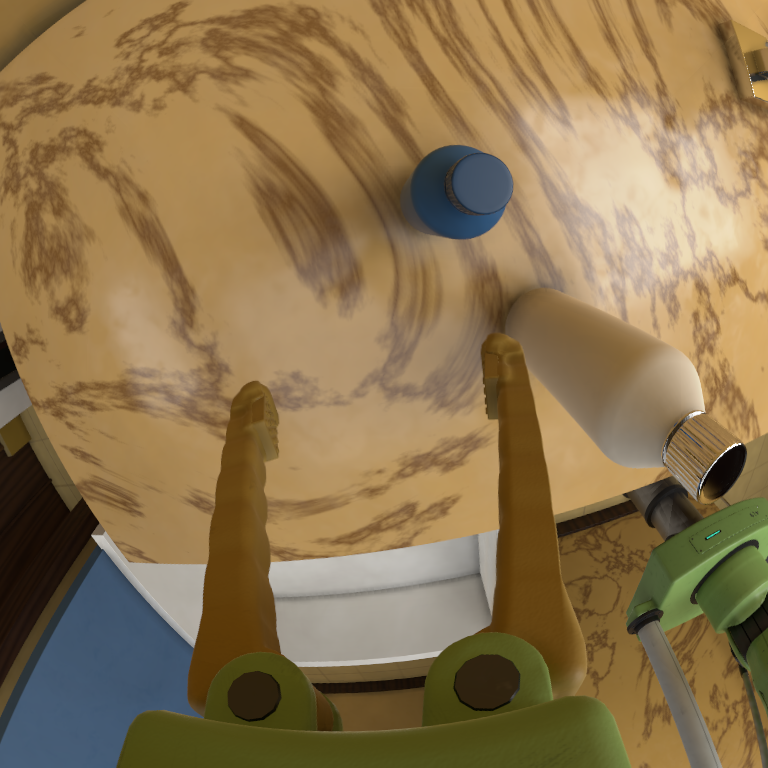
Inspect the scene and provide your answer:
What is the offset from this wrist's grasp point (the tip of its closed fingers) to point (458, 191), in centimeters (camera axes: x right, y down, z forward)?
(3.5, -7.9, -3.2)

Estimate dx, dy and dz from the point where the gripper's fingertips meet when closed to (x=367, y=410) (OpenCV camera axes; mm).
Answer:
(-11, 25, 167)

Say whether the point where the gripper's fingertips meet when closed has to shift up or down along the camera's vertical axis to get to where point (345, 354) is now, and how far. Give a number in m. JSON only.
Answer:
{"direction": "up", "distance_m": 0.023}

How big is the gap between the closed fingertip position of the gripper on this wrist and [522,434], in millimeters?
88

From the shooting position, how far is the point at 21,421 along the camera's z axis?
1371 millimetres

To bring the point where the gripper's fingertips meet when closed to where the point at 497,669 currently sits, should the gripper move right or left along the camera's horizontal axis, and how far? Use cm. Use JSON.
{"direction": "right", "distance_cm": 2.0}

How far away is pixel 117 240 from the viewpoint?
0.876 ft

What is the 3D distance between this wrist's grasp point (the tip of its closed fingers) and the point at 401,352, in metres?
0.148

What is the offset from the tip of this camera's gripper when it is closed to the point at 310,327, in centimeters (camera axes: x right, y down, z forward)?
(-5.7, -4.5, 13.4)

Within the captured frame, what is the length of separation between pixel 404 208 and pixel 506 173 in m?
0.112

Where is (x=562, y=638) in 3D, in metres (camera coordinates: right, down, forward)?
(0.027, 0.039, 0.044)

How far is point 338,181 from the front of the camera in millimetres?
260

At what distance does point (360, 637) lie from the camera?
1256 mm

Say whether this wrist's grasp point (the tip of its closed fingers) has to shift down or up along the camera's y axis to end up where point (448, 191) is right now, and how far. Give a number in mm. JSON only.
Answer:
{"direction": "up", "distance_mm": 83}

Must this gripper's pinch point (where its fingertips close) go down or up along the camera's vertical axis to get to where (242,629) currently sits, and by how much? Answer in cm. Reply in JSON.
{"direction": "down", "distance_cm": 4.7}

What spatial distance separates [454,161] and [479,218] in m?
0.032

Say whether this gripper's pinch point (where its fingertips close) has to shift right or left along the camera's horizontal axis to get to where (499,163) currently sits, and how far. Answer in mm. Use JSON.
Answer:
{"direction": "right", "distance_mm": 52}

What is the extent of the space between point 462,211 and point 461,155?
0.035 meters

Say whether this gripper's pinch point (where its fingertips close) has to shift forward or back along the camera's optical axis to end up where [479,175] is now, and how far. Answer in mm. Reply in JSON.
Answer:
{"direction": "back", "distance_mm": 35}

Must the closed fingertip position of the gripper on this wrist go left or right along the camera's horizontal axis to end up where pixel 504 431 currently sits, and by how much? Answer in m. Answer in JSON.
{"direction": "right", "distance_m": 0.037}
